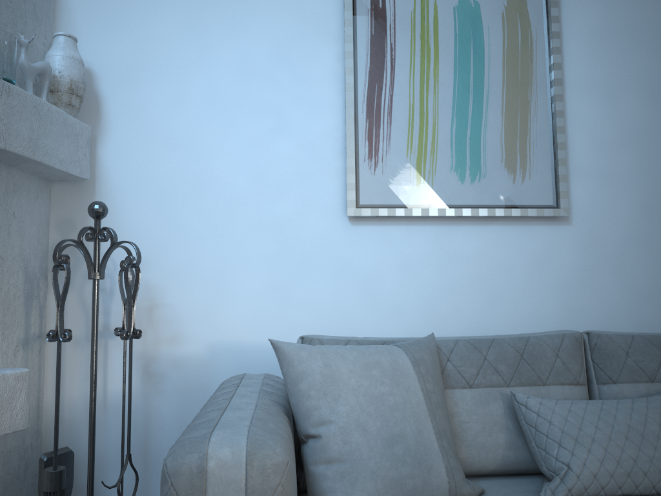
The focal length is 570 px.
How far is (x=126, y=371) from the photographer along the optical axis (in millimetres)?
2311

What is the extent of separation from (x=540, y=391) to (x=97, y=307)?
1.51m

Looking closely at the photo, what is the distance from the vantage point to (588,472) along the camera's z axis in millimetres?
1488

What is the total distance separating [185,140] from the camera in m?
2.42

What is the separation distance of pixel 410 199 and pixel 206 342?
3.41 feet

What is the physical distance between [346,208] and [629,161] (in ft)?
4.26

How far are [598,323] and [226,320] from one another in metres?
1.60

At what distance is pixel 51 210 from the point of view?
92.4 inches

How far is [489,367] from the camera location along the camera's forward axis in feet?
5.79

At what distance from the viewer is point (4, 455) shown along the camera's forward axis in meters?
1.99

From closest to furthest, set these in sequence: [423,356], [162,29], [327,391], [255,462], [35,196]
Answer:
[255,462] < [327,391] < [423,356] < [35,196] < [162,29]

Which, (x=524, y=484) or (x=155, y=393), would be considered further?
(x=155, y=393)

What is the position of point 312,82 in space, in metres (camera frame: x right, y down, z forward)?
(-0.08, -0.72, 2.48)

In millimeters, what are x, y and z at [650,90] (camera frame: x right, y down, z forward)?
(1459, -719, 2606)

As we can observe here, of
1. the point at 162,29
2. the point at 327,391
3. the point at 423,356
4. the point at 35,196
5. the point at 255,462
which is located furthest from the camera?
the point at 162,29

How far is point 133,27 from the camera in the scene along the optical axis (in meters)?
2.45

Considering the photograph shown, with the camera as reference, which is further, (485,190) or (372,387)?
(485,190)

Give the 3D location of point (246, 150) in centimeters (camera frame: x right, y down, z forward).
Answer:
(-36, -41, 243)

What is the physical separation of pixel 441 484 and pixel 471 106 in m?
1.66

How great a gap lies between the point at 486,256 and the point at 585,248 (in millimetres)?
450

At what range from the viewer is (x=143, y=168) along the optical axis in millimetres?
2393

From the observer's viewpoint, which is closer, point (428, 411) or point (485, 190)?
point (428, 411)

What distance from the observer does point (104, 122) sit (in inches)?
94.4
